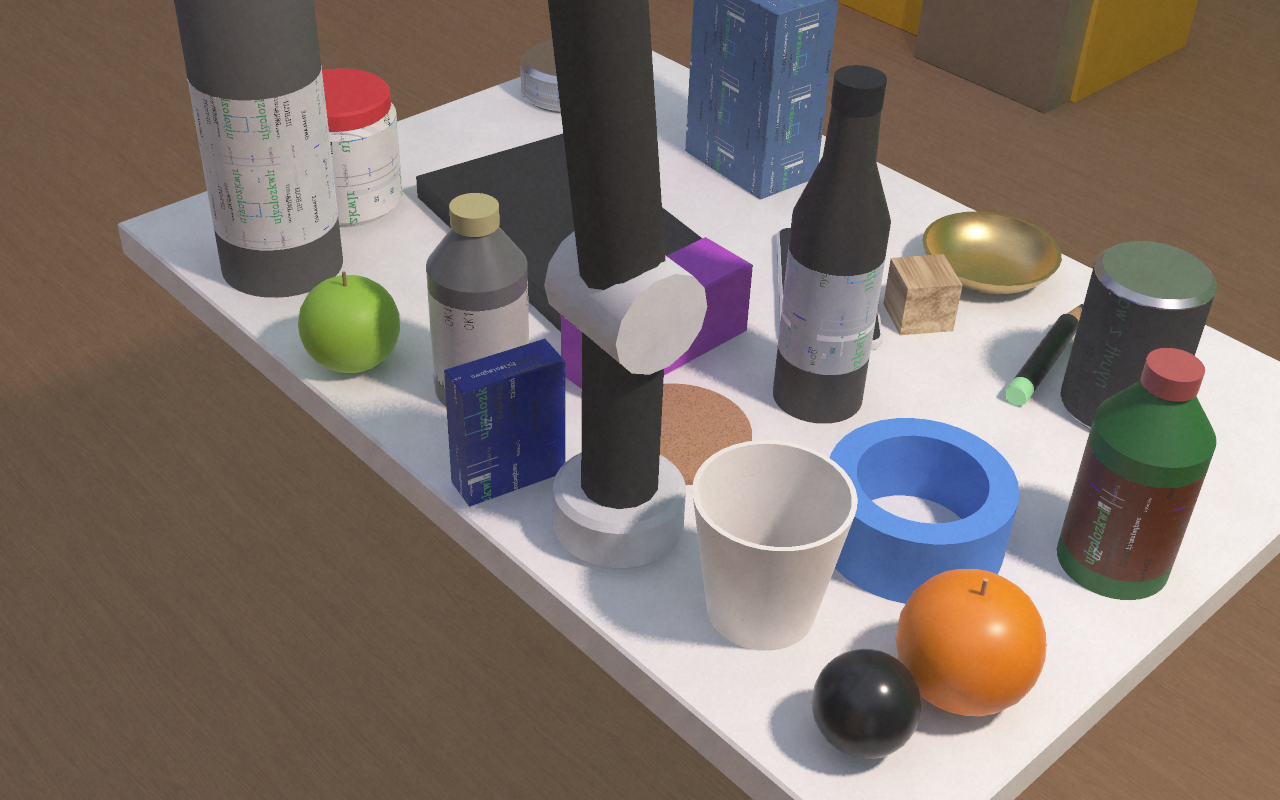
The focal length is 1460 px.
Order the ball seen at (866, 703) and the marker seen at (1043, 358) by distance to the camera: which is closest? Answer: The ball
Which is closest to the camera between the spot at pixel (194, 186) and the can seen at (1133, 319)? Answer: The can seen at (1133, 319)
Let me know the depth of the bottle seen at (835, 261). Answer: 876 millimeters
Kindly provide the distance between the can seen at (1133, 319) and the ball seen at (866, 703). Answer: 329 millimeters
Report the depth value at the spot at pixel (514, 57). Answer: 2799 millimeters
Please compute the straight-line distance between the spot at pixel (133, 586) and the marker seen at (1043, 358). Answer: 1130 millimeters
For the spot at pixel (133, 586) and the spot at pixel (845, 290), how much farther from the camera is the first? Answer: 798 millimeters
What is the depth value of the spot at pixel (579, 30)? Answer: 641 millimeters
